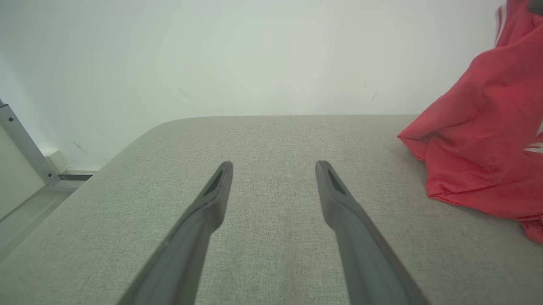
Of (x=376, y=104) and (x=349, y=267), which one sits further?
(x=376, y=104)

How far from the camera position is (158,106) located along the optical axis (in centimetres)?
66.7

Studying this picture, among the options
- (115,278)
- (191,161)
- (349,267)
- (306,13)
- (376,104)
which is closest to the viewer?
(349,267)

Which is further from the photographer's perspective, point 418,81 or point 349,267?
point 418,81

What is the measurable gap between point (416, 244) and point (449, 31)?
64.1cm

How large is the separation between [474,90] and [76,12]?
883 mm

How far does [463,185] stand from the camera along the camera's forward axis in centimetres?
21.9

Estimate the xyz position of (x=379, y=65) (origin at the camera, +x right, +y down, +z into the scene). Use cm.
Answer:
(31.4, -27.6, 58.4)

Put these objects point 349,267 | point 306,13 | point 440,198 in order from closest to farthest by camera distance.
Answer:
point 349,267 < point 440,198 < point 306,13

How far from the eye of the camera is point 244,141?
373 mm

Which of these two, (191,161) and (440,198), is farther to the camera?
(191,161)

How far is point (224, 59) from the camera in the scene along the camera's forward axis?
58.9 centimetres

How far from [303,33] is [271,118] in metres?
0.276

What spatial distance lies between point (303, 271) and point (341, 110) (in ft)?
1.870

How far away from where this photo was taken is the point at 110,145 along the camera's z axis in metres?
0.747

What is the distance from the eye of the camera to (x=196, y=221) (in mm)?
74

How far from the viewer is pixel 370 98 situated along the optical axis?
63.3 centimetres

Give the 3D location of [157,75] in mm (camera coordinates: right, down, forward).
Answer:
(-341, -260, 619)

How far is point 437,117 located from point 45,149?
1174 millimetres

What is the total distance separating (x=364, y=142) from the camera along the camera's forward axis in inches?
13.85

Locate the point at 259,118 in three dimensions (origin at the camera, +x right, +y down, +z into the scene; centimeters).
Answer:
(-2.4, -9.9, 47.5)

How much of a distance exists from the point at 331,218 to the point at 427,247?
0.601 feet

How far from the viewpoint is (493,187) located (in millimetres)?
213
